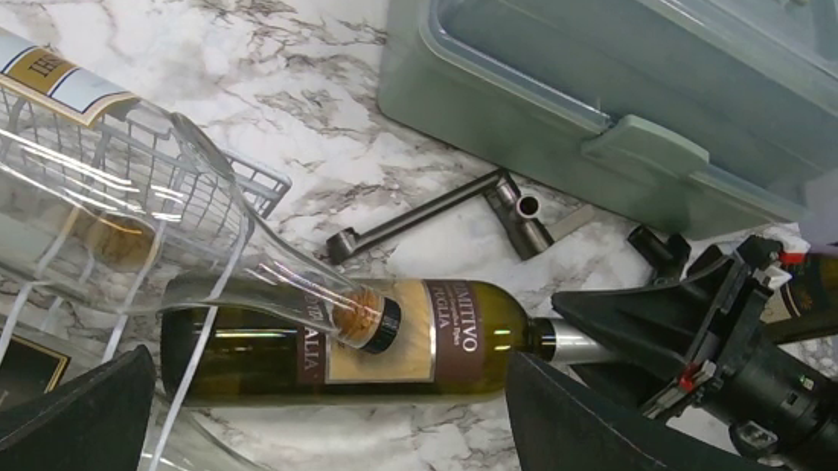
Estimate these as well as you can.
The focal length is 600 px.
Q: Suppose the bottle seen at column 6, row 154 gets bumped leftward in the photo. Does that move it toward the centre?
A: no
Q: Measuring the gap starting at the bottle seen at column 6, row 154 and ending at the gripper, which direction would the ruler point, from the camera's view, right or left?
A: right
